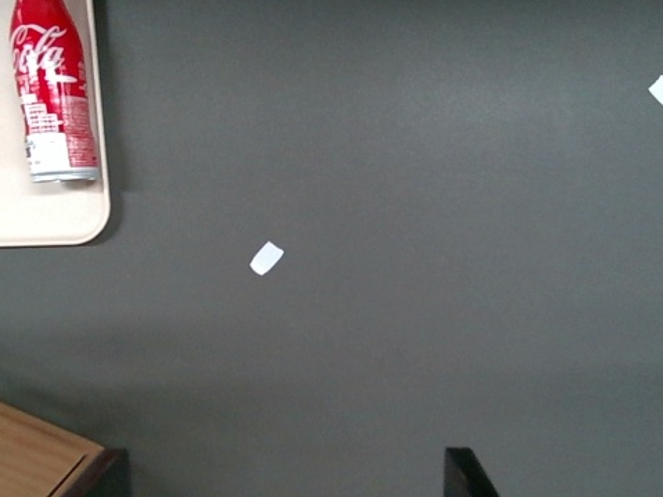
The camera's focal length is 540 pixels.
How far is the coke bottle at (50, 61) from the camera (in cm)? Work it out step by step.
True span ≈ 5.0 cm
Edges: (14, 66), (83, 57)
Span in the image = √((83 − 14)² + (66 − 57)²) = 70 px
Distance from the camera = focal length × true span ÷ span in the image = 540 × 5.0 ÷ 70 = 38.6 cm
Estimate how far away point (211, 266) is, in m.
0.477
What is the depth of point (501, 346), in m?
0.490
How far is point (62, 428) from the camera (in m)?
0.501
